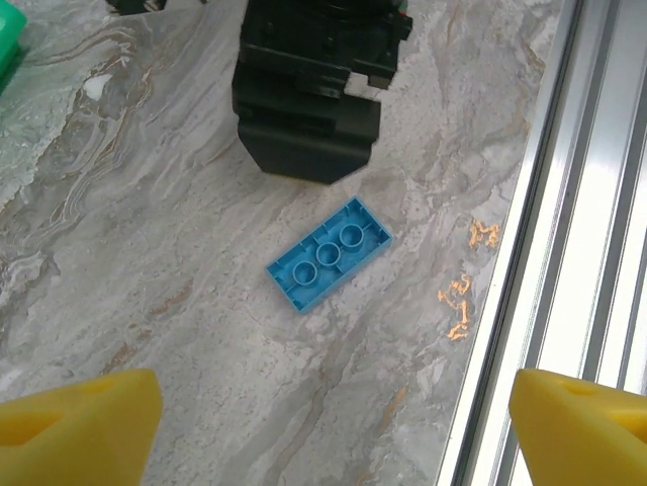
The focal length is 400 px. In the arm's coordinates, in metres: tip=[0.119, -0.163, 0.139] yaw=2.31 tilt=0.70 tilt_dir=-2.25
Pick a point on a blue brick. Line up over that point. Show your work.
Blue brick: at (327, 258)
Going straight down, the gripper lands at: (364, 364)
Offset right in the image ~ -0.019 m
Offset up in the image ~ 0.058 m
Image right, in the arm's axes = (cos(yaw), sin(yaw)) = (cos(2.31), sin(2.31)) = (-0.674, 0.739)
Image up, in the arm's axes = (-sin(yaw), cos(yaw)) = (-0.739, -0.674)
Move = offset right * image right + offset up * image up = -0.019 * (-0.674, 0.739) + 0.058 * (-0.739, -0.674) = (-0.030, -0.053) m
Target = tip + move = (0.119, -0.163) + (-0.030, -0.053) = (0.089, -0.216) m
Length of the move = sqrt((-0.030)**2 + (-0.053)**2) = 0.061 m
Lined up already (within 0.02 m)? 0.061 >= 0.02, so no
